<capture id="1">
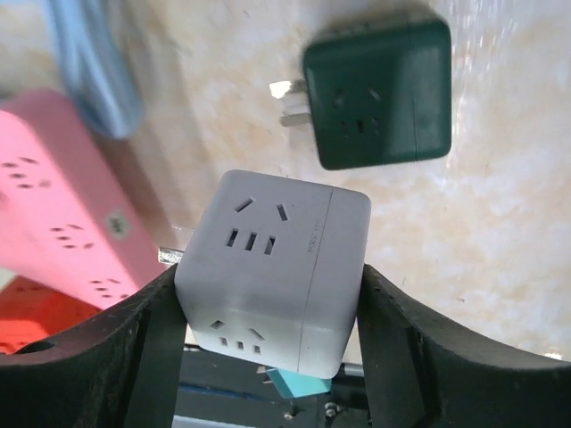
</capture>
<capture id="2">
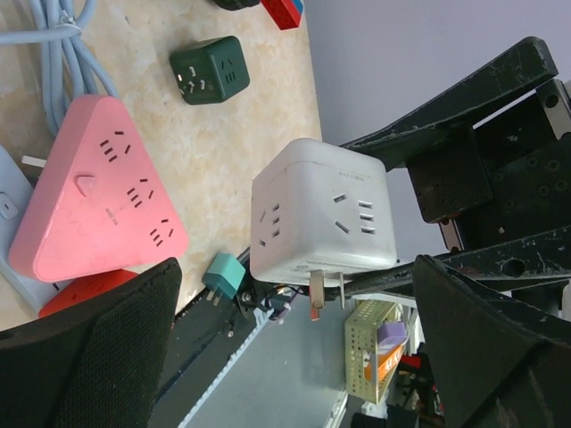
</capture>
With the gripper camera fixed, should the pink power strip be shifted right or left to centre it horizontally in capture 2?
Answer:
Right
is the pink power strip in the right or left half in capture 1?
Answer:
Left
